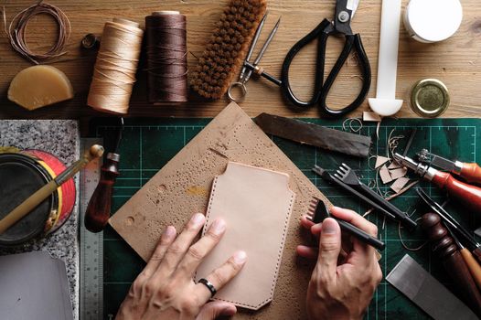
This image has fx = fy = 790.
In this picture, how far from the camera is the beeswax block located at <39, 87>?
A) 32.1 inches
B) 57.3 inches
A
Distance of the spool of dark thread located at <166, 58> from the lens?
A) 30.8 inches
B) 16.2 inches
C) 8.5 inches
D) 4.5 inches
A
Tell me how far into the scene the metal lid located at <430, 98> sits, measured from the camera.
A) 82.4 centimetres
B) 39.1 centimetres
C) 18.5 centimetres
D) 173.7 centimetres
A
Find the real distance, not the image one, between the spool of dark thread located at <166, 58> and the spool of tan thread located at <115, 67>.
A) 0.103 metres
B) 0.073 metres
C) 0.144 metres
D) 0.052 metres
D
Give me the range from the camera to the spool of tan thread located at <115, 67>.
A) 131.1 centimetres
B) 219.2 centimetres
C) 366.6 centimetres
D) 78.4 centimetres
D
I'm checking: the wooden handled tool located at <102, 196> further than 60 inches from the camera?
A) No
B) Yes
A
